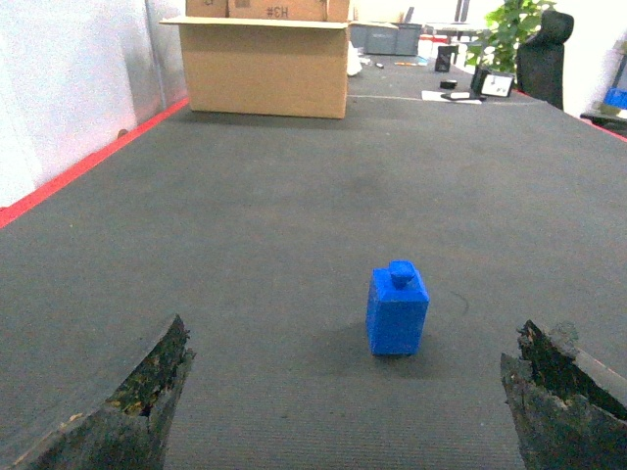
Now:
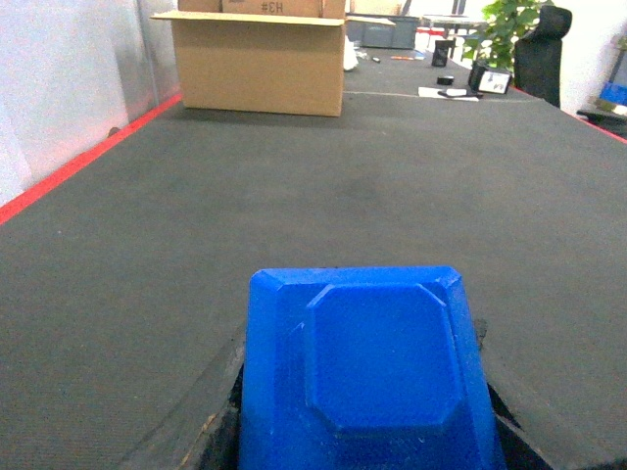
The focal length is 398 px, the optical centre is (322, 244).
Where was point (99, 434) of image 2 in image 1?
hidden
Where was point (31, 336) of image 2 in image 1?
[44, 321]
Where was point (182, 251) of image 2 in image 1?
[190, 243]
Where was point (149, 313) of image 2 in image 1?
[157, 301]
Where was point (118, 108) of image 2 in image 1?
[126, 110]
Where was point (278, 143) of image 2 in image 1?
[283, 143]
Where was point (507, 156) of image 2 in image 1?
[510, 155]
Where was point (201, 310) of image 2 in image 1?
[208, 298]
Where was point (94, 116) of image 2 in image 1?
[103, 117]
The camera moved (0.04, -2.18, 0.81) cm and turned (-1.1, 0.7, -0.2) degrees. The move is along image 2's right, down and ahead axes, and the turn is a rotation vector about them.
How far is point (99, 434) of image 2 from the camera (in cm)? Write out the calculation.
In image 1: hidden, so can't triangulate
Estimated depth ~ 31.4 cm
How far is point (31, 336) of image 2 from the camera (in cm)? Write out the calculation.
In image 1: (44, 321)
Lens distortion: small
With the camera's turn undone = (44, 321) rotated by (1.1, -0.7, 0.2) degrees = (37, 313)
Shift in y = 313 - 336 = -23 px
Pixels from centre = 313 - 244 = 69 px
Depth = (focal length * move down - pixels from centre * move ahead) / shift = (398 * (-2.18) - 69 * 0.81) / (-23) = (-867.64 - 55.89) / (-23) = -923.53 / (-23) = 40.2 cm
